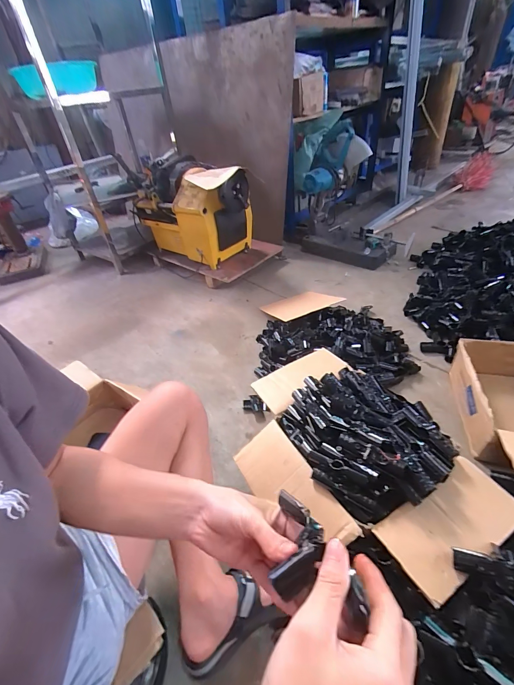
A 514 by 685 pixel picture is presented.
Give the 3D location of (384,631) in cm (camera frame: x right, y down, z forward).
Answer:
(8.5, 19.3, 21.6)

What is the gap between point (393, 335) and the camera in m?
1.12

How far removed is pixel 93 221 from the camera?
2.13 meters

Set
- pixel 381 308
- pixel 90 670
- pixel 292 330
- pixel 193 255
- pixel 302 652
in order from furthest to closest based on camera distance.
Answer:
pixel 193 255 > pixel 381 308 > pixel 292 330 > pixel 90 670 > pixel 302 652

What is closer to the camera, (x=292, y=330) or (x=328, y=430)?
(x=328, y=430)

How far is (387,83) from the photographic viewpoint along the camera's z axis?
2115 millimetres

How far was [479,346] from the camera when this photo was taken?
3.103 feet

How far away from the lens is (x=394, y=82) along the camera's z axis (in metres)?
2.20

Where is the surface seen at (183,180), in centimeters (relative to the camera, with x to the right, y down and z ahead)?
(-32.8, -72.2, 143.9)

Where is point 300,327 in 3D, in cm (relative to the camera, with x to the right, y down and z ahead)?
(15.8, -5.3, 117.3)

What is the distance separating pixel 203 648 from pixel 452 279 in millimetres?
1409

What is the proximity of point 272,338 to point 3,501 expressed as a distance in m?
0.94

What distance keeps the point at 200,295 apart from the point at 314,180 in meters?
0.78

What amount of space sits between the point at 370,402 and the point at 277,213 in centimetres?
133.9

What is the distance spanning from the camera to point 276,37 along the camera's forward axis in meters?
1.32

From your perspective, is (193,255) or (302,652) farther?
(193,255)

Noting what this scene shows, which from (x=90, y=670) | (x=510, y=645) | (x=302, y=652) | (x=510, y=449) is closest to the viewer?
(x=302, y=652)

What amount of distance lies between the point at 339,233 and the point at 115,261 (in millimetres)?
1246

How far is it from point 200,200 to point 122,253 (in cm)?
68.9

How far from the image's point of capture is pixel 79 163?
1726 millimetres

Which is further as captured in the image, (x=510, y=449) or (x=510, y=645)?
(x=510, y=449)

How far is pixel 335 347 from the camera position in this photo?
1.01 m

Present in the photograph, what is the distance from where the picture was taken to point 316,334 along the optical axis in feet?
3.64
